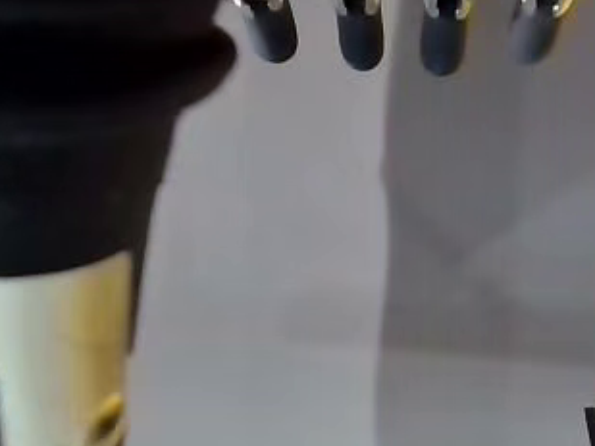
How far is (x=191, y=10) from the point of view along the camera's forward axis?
0.066 metres

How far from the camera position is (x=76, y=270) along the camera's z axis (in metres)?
0.070

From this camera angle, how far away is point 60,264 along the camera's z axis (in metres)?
0.069

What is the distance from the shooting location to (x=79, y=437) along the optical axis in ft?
0.278

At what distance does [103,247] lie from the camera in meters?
0.071

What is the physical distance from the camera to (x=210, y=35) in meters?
0.070

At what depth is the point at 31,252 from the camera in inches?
2.64

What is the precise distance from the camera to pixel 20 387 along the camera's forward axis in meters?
0.077

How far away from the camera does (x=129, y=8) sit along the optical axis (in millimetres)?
61
